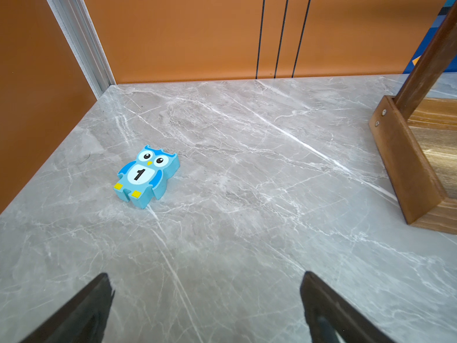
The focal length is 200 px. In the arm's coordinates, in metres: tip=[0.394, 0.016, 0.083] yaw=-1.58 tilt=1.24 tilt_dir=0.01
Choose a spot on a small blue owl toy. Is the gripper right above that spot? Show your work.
Small blue owl toy: pixel (144, 175)
Going straight down, the gripper lands at: (212, 313)
Error right in the image ≈ -0.071 m
Error up in the image ≈ 0.116 m
Image right, in the arm's axes = (cos(yaw), sin(yaw)) = (cos(-1.58), sin(-1.58)) = (-0.009, -1.000)
Image up, in the arm's axes = (-sin(yaw), cos(yaw)) = (1.000, -0.009)
Move = error right * image right + error up * image up = -0.071 * (-0.009, -1.000) + 0.116 * (1.000, -0.009) = (0.117, 0.070) m
Goal = tip + move = (0.394, 0.016) + (0.117, 0.070) = (0.511, 0.086) m
Distance to move = sqrt(0.117^2 + 0.070^2) = 0.136 m
Lined up (within 0.02 m)? 0.136 >= 0.02, so no
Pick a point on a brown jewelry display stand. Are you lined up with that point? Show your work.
Brown jewelry display stand: pixel (433, 135)
Going straight down, the gripper lands at: (212, 313)
Error right in the image ≈ 0.274 m
Error up in the image ≈ 0.163 m
Image right, in the arm's axes = (cos(yaw), sin(yaw)) = (cos(-1.58), sin(-1.58)) = (-0.009, -1.000)
Image up, in the arm's axes = (-sin(yaw), cos(yaw)) = (1.000, -0.009)
Move = error right * image right + error up * image up = 0.274 * (-0.009, -1.000) + 0.163 * (1.000, -0.009) = (0.161, -0.275) m
Goal = tip + move = (0.394, 0.016) + (0.161, -0.275) = (0.555, -0.259) m
Distance to move = sqrt(0.161^2 + (-0.275)^2) = 0.319 m
Lined up (within 0.02 m)? 0.319 >= 0.02, so no
